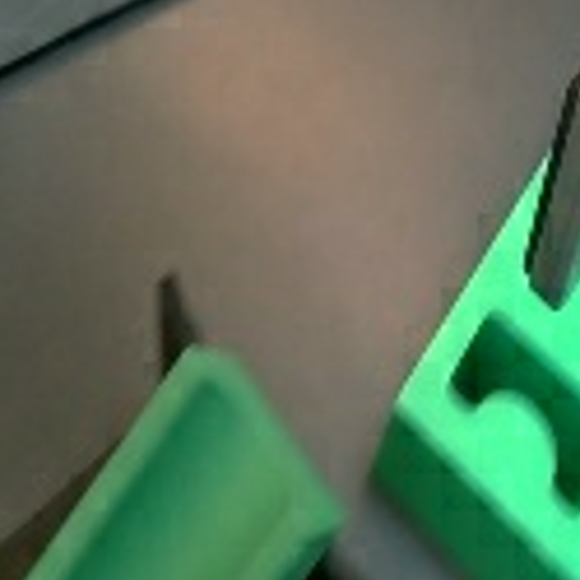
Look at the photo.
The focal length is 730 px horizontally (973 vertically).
From the lens, pixel <303, 317> is about fourteen inches away.
The actual distance between pixel <201, 25> and pixel <489, 452> is close to ten inches.
The image puts pixel <234, 429> at a depth of nine inches.
Seen from the camera, pixel <201, 25> lies further off than pixel <577, 526> by about six inches.
The actual distance between pixel <234, 429> and pixel <577, 526> is close to five inches.
